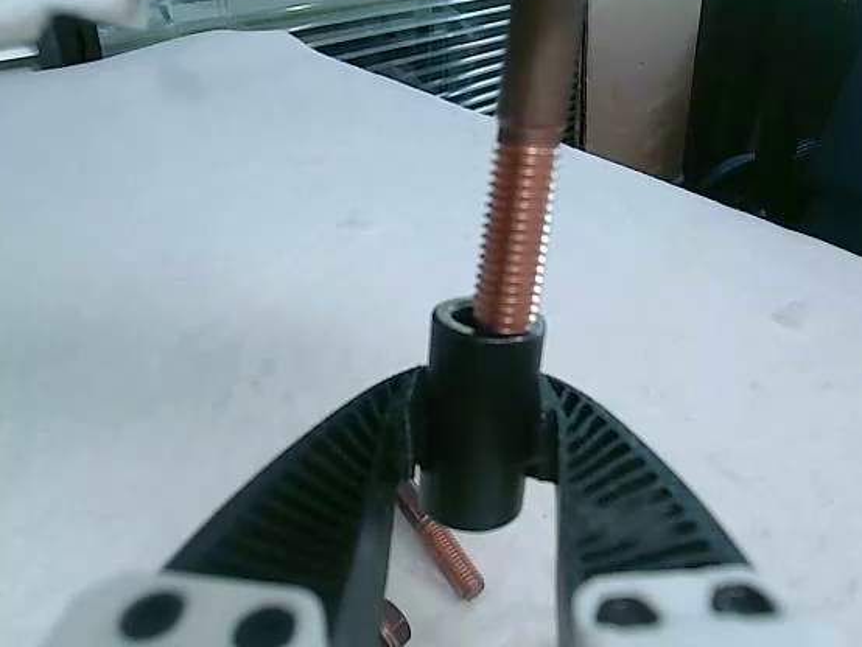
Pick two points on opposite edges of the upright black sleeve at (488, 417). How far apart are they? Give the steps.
Real span ~ 2.2 cm
Edges: (416, 406), (540, 426)
Apparent span = sqrt((540 - 416)**2 + (426 - 406)**2) = 126 px
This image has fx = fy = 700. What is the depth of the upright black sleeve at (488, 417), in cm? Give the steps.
Distance = focal length * real span / apparent span = 700 * 2.2 / 126 = 12.2 cm
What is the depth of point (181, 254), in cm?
39.1
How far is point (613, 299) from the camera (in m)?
0.381
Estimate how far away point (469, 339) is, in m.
0.115
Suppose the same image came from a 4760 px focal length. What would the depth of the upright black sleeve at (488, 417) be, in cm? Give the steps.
Distance = focal length * real span / apparent span = 4760 * 2.2 / 126 = 83.1 cm
